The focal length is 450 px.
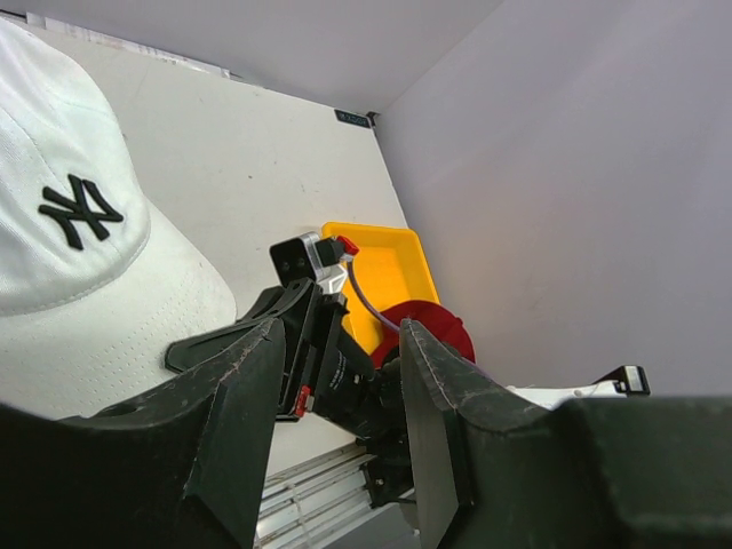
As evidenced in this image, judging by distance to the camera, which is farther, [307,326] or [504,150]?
[504,150]

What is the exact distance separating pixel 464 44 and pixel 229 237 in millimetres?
675

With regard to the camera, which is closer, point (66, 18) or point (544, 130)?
point (66, 18)

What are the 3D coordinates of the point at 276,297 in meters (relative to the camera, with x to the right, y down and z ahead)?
(-0.063, 0.015, 0.348)

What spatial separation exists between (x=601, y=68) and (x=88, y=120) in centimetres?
83.1

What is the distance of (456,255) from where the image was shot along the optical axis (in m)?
1.009

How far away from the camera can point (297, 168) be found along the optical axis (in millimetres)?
882

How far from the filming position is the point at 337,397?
33.7cm

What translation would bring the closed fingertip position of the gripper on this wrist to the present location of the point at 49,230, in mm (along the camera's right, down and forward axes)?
(-138, -39, 58)

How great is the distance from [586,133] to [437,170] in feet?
1.077

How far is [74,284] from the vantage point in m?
0.218

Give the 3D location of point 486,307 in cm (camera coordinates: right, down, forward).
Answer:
(27.8, 6.1, 96.5)

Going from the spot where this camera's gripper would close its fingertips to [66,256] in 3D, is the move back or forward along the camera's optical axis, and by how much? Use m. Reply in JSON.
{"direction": "forward", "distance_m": 0.064}

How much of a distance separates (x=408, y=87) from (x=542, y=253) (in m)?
0.522

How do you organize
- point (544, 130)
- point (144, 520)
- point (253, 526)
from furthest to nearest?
point (544, 130) → point (253, 526) → point (144, 520)

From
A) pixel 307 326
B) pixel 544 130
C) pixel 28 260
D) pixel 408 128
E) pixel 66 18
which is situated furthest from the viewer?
pixel 408 128

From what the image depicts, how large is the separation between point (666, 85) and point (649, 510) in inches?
34.74

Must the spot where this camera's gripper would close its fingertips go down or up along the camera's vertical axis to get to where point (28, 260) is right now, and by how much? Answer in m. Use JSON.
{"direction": "up", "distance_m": 0.025}

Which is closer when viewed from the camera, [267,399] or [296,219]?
[267,399]

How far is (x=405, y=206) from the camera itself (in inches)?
43.37

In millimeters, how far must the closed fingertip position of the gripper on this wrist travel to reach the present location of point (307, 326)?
172

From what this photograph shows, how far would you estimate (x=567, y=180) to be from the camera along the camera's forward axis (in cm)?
82.6

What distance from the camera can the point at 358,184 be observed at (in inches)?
38.76

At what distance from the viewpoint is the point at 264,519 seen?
1.923ft

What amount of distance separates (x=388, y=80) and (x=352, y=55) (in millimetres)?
134

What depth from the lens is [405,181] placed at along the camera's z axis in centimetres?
110.1

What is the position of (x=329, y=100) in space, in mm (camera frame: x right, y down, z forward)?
(-64, -418, 1047)
